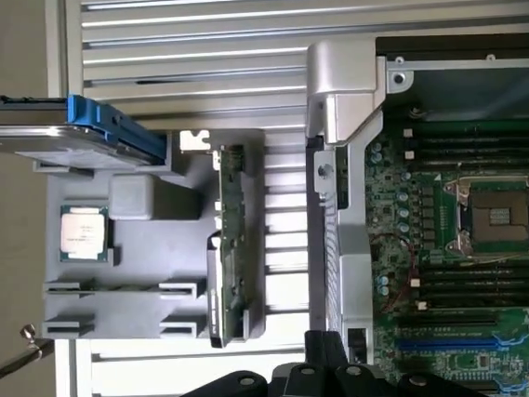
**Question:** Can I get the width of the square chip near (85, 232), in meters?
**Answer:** 0.045 m

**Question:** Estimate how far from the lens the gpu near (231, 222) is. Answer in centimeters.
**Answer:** 29.8 cm

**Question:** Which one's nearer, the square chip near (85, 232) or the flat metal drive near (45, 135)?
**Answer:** the flat metal drive

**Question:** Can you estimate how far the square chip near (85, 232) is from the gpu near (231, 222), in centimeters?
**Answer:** 15.9 cm

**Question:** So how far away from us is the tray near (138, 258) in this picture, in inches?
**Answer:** 14.2 in

